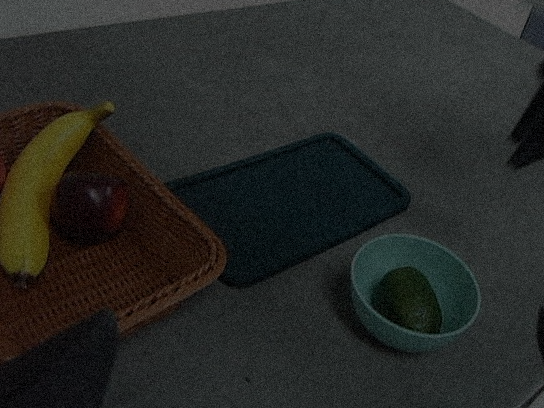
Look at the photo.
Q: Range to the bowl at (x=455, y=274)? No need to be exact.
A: 539 millimetres.
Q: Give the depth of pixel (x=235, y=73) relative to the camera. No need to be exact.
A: 858 millimetres.
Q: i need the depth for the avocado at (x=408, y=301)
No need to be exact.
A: 504 millimetres.
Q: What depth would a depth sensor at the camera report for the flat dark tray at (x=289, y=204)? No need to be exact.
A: 651 millimetres.
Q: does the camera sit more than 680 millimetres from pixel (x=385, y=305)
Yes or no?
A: No.
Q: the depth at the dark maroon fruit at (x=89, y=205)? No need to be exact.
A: 519 millimetres.
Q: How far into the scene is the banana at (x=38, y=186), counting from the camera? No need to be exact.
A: 543 millimetres.
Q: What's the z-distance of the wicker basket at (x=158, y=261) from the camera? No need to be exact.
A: 542 millimetres.
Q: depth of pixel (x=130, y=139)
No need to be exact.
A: 700 millimetres.
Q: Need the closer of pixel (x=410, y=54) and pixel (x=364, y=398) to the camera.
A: Pixel (x=364, y=398).
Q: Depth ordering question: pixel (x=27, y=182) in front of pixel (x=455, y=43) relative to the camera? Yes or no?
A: Yes.
